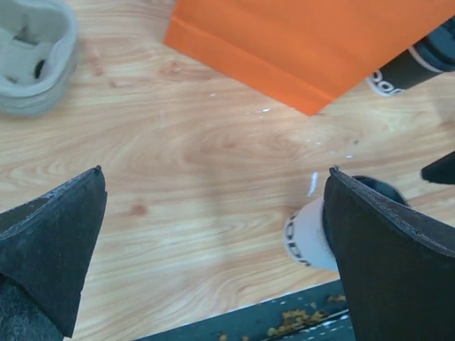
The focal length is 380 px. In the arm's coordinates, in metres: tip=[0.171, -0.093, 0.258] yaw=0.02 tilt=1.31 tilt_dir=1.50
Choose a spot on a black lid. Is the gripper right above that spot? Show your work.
Black lid: at (443, 48)
Where the gripper would land: (135, 247)
Error right in the picture ≈ 0.325 m
Error up in the picture ≈ 0.227 m
Picture right, in the arm's axes = (cos(yaw), sin(yaw)) = (cos(0.02), sin(0.02)) = (1.000, 0.020)
Picture up, in the arm's axes = (-sin(yaw), cos(yaw)) = (-0.020, 1.000)
Move = error right · picture right + error up · picture up = 0.325 · (1.000, 0.020) + 0.227 · (-0.020, 1.000) = (0.320, 0.234) m
Goal = tip + move = (0.171, -0.093) + (0.320, 0.234) = (0.491, 0.141) m
Distance to move = √(0.320² + 0.234²) = 0.396 m
Lined up (within 0.02 m)? 0.396 ≥ 0.02, so no
